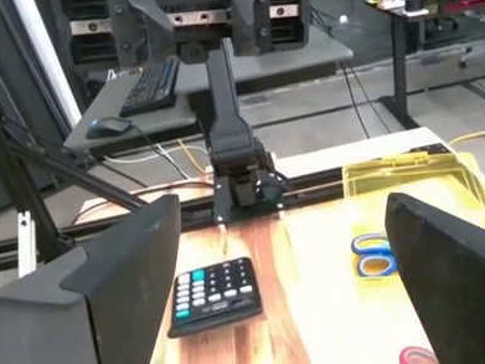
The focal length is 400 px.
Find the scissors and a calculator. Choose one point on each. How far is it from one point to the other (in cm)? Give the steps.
Scissors: at (370, 244), depth ~ 57.3 cm
Calculator: at (215, 290), depth ~ 54.2 cm
Gap in the image plane ~ 22.5 cm
Depth gap = 57.3 - 54.2 = 3.1 cm
Distance = sqrt(gap in the image plane**2 + depth gap**2) = sqrt(22.5**2 + 3.1**2) = 22.7 cm
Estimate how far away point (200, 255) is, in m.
0.65
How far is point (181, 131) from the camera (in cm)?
103.3
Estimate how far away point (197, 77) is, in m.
1.05
